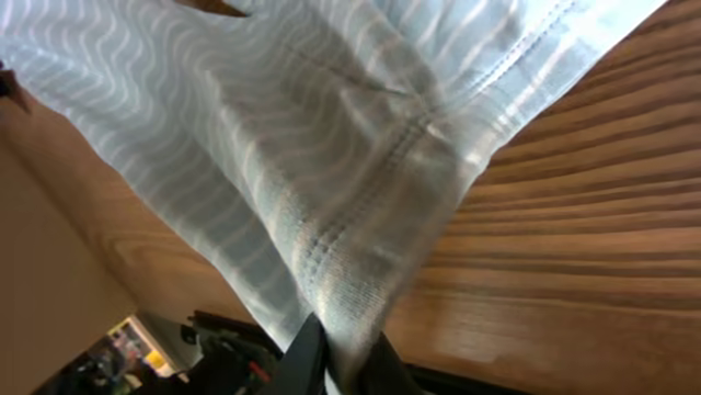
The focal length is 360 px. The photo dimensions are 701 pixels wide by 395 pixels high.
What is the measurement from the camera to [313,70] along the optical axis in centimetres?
16.3

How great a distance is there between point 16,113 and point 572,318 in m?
0.77

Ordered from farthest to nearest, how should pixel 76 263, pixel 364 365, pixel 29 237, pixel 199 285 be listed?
pixel 76 263 → pixel 29 237 → pixel 199 285 → pixel 364 365

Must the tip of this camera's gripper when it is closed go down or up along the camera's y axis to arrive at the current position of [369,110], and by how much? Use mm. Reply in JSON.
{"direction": "up", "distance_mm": 72}

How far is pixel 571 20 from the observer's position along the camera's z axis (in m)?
0.12

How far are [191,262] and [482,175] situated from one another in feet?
1.36

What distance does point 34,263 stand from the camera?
745 millimetres

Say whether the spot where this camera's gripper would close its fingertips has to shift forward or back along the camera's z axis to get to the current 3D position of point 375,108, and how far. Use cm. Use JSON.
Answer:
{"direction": "forward", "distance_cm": 5.8}

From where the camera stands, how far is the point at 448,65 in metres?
0.14

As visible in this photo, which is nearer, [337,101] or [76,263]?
[337,101]

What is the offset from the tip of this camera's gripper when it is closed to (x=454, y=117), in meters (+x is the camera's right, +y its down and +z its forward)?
(0.044, -0.067, 0.049)

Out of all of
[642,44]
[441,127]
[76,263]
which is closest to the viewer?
[642,44]

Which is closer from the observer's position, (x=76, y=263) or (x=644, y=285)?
(x=644, y=285)

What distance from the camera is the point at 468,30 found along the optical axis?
12.7cm

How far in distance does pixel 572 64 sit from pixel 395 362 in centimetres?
11.7

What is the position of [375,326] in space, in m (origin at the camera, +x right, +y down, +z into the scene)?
(0.006, 0.030, 0.081)

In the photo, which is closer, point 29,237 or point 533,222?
point 533,222

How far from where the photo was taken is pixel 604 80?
0.400ft

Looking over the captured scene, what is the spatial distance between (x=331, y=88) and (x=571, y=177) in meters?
0.11

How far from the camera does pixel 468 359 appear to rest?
247mm

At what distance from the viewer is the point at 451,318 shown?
9.21 inches

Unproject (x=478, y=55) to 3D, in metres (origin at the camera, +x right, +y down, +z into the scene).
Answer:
(0.048, -0.052, 0.130)

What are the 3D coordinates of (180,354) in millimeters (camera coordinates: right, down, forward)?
(-782, 741, 1649)

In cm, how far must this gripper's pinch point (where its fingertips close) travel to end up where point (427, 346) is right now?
19.8

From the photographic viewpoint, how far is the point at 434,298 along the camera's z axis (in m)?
0.23

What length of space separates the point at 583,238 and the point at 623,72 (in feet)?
0.24

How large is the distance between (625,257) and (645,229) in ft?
0.05
